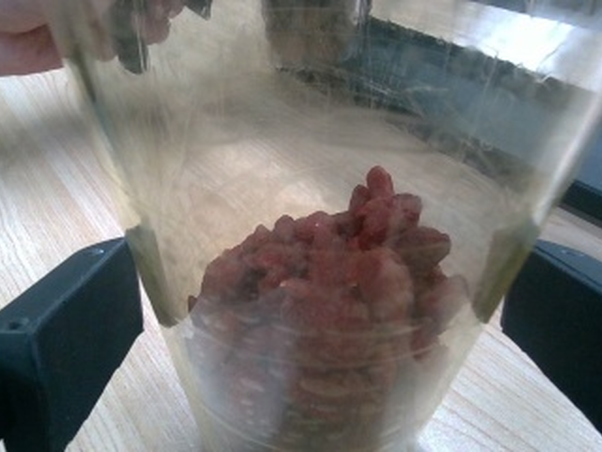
Of pixel (98, 193) and pixel (158, 419), which lies nearer to the camera?
a. pixel (158, 419)
b. pixel (98, 193)
a
Distance, pixel (158, 419) to pixel (98, 193)?
a. 13 cm
b. 6 cm
a
Give the depth of pixel (486, 370) relative to the camera.
a. 13 cm
b. 20 cm
a
How far would I have to move to get from pixel (175, 400) to pixel (493, 349) in a straight line?
a. 11 cm
b. 19 cm
c. 33 cm
a
How far is pixel (102, 417) away from pixel (486, 370)?
a. 12 cm
b. 6 cm
a
